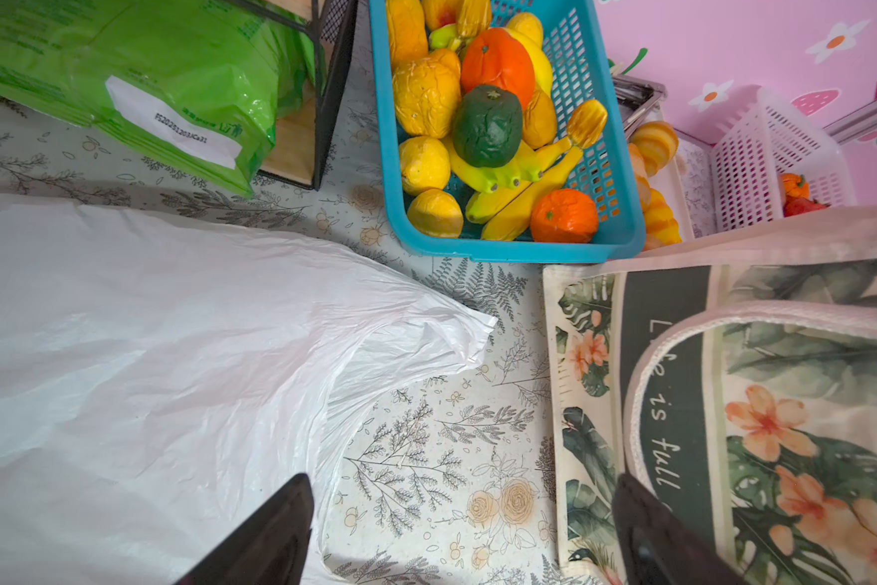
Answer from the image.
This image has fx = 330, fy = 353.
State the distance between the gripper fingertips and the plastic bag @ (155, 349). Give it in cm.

26.6 cm

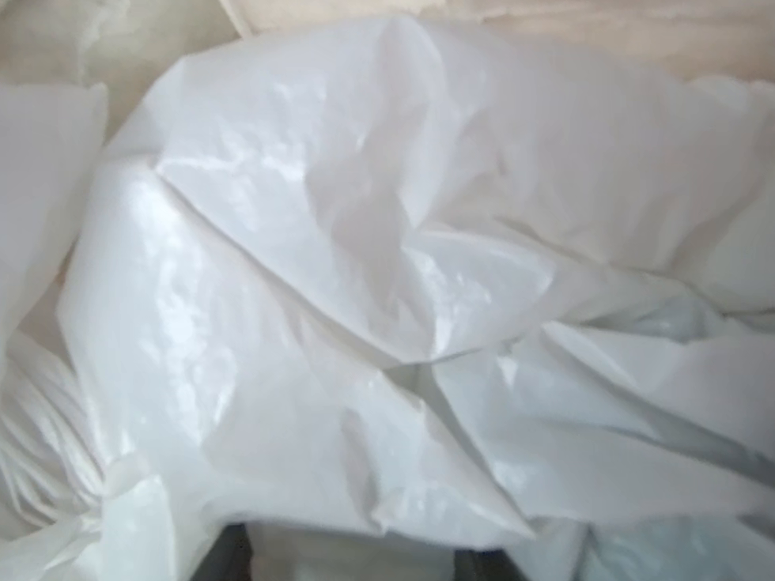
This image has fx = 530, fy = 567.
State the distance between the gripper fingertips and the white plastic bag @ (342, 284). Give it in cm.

5.0 cm

